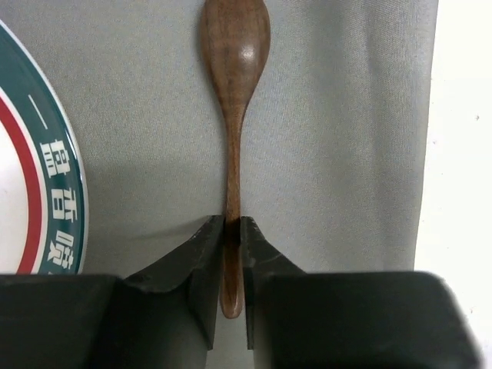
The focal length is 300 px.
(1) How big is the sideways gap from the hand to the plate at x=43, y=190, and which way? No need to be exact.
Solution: 77 millimeters left
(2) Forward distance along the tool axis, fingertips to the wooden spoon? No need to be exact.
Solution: About 58 millimeters
